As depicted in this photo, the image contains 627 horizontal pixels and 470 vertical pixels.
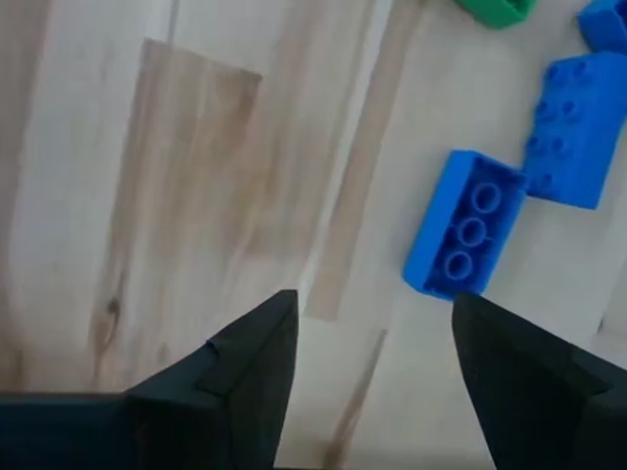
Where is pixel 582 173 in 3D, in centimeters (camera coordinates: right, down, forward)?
(11.6, -2.7, 17.5)

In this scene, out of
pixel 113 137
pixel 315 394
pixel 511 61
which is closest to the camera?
pixel 113 137

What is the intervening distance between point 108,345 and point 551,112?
224mm

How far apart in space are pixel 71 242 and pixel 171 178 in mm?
47

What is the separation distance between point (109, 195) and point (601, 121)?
0.205 m

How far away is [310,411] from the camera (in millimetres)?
220

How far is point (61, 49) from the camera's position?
16.0 centimetres

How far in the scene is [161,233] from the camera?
18.3 cm

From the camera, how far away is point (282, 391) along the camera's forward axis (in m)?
0.086

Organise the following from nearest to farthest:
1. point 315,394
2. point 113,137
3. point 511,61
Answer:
point 113,137
point 511,61
point 315,394

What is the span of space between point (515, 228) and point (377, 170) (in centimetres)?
8.3

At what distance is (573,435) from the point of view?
0.197 ft

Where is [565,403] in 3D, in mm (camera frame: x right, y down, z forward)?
(38, 26, 62)

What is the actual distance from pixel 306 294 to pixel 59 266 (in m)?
0.103

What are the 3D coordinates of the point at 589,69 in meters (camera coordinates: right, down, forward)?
(0.116, -0.070, 0.170)

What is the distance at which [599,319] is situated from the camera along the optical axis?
24.3 cm

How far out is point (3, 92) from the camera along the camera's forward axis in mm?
160

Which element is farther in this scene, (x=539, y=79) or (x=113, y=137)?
(x=539, y=79)

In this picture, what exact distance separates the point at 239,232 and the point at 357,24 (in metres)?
0.101

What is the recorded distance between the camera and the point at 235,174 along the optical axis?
0.182 metres

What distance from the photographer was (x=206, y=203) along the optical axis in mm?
183

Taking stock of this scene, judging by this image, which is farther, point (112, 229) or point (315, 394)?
point (315, 394)
